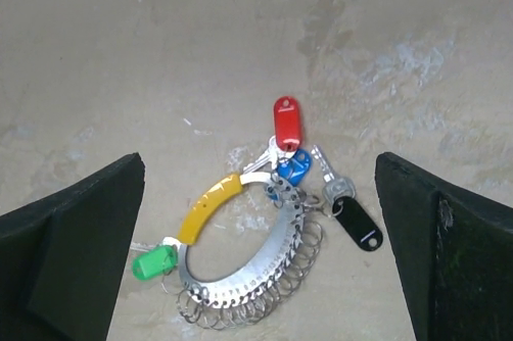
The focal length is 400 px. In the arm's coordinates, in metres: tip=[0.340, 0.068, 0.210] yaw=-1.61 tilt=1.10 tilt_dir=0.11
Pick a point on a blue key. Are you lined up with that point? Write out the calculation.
Blue key: pixel (293, 168)
Where the gripper would land if lowered straight down: (320, 179)
Gap right in the image ≈ -0.021 m
Gap up in the image ≈ 0.009 m
Image right, in the arm's axes = (cos(yaw), sin(yaw)) = (cos(-1.61), sin(-1.61)) = (-0.039, -0.999)
Image up, in the arm's axes = (-sin(yaw), cos(yaw)) = (0.999, -0.039)
Move = gap right × image right + gap up × image up = -0.021 × (-0.039, -0.999) + 0.009 × (0.999, -0.039) = (0.010, 0.021) m
Goal = tip + move = (0.340, 0.068) + (0.010, 0.021) = (0.350, 0.089) m
Distance to move = √(0.010² + 0.021²) = 0.023 m
Lined up (within 0.02 m)? 0.023 ≥ 0.02, so no
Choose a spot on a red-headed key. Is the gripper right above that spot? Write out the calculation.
Red-headed key: pixel (286, 107)
Where the gripper would land if lowered straight down: (320, 179)
Gap right in the image ≈ -0.025 m
Gap up in the image ≈ 0.061 m
Image right, in the arm's axes = (cos(yaw), sin(yaw)) = (cos(-1.61), sin(-1.61)) = (-0.039, -0.999)
Image up, in the arm's axes = (-sin(yaw), cos(yaw)) = (0.999, -0.039)
Move = gap right × image right + gap up × image up = -0.025 × (-0.039, -0.999) + 0.061 × (0.999, -0.039) = (0.062, 0.023) m
Goal = tip + move = (0.340, 0.068) + (0.062, 0.023) = (0.402, 0.091) m
Distance to move = √(0.062² + 0.023²) = 0.066 m
Lined up (within 0.02 m)? 0.066 ≥ 0.02, so no
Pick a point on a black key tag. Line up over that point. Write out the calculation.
Black key tag: pixel (347, 211)
Where the gripper would land if lowered straight down: (320, 179)
Gap right in the image ≈ 0.021 m
Gap up in the image ≈ -0.026 m
Image right, in the arm's axes = (cos(yaw), sin(yaw)) = (cos(-1.61), sin(-1.61)) = (-0.039, -0.999)
Image up, in the arm's axes = (-sin(yaw), cos(yaw)) = (0.999, -0.039)
Move = gap right × image right + gap up × image up = 0.021 × (-0.039, -0.999) + (-0.026) × (0.999, -0.039) = (-0.027, -0.020) m
Goal = tip + move = (0.340, 0.068) + (-0.027, -0.020) = (0.313, 0.048) m
Distance to move = √((-0.027)² + (-0.020)²) = 0.034 m
Lined up before moving (within 0.02 m)? 0.034 ≥ 0.02, so no
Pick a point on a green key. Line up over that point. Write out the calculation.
Green key: pixel (159, 260)
Where the gripper would land if lowered straight down: (320, 179)
Gap right in the image ≈ -0.144 m
Gap up in the image ≈ -0.070 m
Image right, in the arm's axes = (cos(yaw), sin(yaw)) = (cos(-1.61), sin(-1.61)) = (-0.039, -0.999)
Image up, in the arm's axes = (-sin(yaw), cos(yaw)) = (0.999, -0.039)
Move = gap right × image right + gap up × image up = -0.144 × (-0.039, -0.999) + (-0.070) × (0.999, -0.039) = (-0.064, 0.147) m
Goal = tip + move = (0.340, 0.068) + (-0.064, 0.147) = (0.276, 0.215) m
Distance to move = √((-0.064)² + 0.147²) = 0.160 m
Lined up before moving (within 0.02 m)? 0.160 ≥ 0.02, so no
